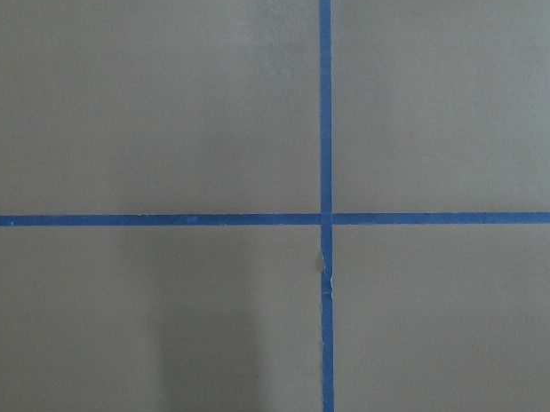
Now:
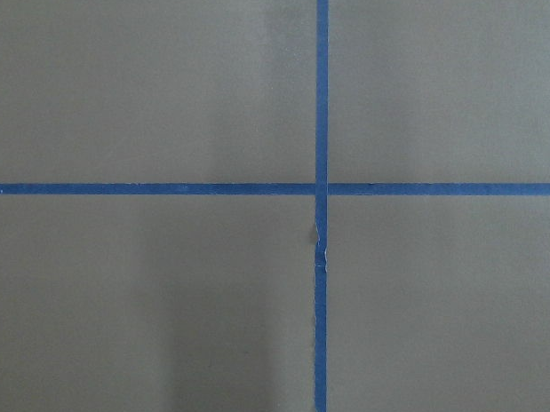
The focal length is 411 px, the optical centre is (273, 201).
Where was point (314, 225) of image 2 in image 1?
[320, 254]
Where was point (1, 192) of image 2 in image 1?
[11, 224]
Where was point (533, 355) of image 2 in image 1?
[526, 373]
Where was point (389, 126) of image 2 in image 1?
[391, 158]
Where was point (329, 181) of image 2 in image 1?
[334, 211]
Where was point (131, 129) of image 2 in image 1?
[139, 161]
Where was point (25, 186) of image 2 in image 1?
[34, 219]
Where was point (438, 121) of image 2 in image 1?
[437, 153]
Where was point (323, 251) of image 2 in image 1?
[329, 279]
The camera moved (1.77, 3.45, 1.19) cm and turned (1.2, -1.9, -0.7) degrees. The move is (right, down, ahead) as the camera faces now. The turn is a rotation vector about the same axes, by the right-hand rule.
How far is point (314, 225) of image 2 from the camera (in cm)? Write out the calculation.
In image 1: (320, 254)
Lens distortion: small
With the camera's turn undone = (320, 254) rotated by (-1.2, 1.9, 0.7) degrees = (333, 264)
Disparity in y = 264 - 225 = 39 px
Pixels from centre = 264 - 201 = 63 px
Depth = (focal length * move down - pixels from centre * move ahead) / disparity = (411 * 3.45 - 63 * 1.19) / 39 = (1417.95 - 74.97) / 39 = 1342.98 / 39 = 34.4 cm
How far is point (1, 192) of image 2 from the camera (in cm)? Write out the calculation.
In image 1: (11, 224)
Lens distortion: small
With the camera's turn undone = (11, 224) rotated by (-1.2, 1.9, 0.7) degrees = (29, 229)
Disparity in y = 229 - 192 = 37 px
Pixels from centre = 229 - 201 = 28 px
Depth = (focal length * move down - pixels from centre * move ahead) / disparity = (411 * 3.45 - 28 * 1.19) / 37 = (1417.95 - 33.32) / 37 = 1384.63 / 37 = 37.4 cm
